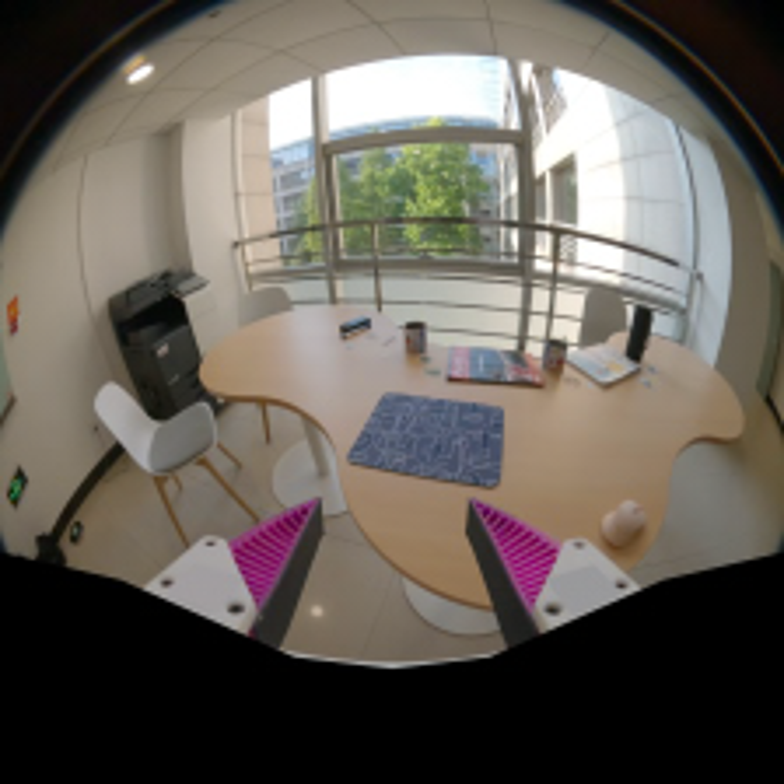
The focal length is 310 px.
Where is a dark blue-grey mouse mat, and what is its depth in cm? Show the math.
Pixel: (428, 439)
Edge pixels: (362, 428), (500, 448)
Size in pixels = √((500 - 362)² + (448 - 428)²) = 139 px
Real size ≈ 30.2 cm
Distance from the camera = focal length · real size / size in pixels = 310 · 30.2 / 139 = 67.4 cm
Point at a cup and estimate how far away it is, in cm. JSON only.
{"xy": [414, 341], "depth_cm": 95.8}
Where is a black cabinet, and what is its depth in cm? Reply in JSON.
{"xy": [159, 344], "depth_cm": 141.3}
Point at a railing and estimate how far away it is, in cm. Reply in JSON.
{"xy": [421, 246], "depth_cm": 207.2}
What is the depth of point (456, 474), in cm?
54.7
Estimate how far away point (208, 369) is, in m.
1.009
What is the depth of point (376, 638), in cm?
82.8
